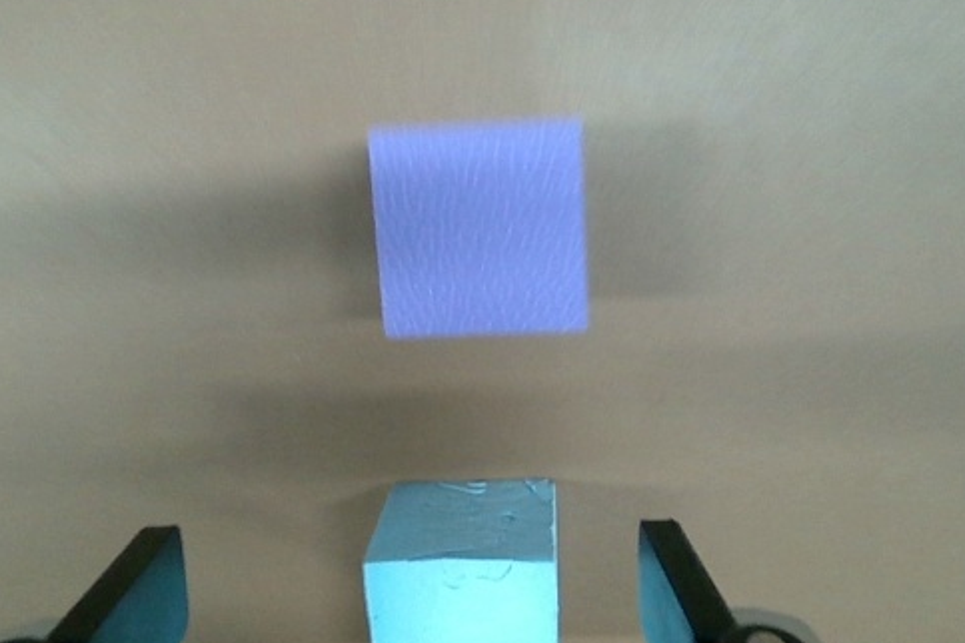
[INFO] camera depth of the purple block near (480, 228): 220 millimeters
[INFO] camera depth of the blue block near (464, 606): 232 millimeters
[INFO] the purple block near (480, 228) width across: 61 millimeters
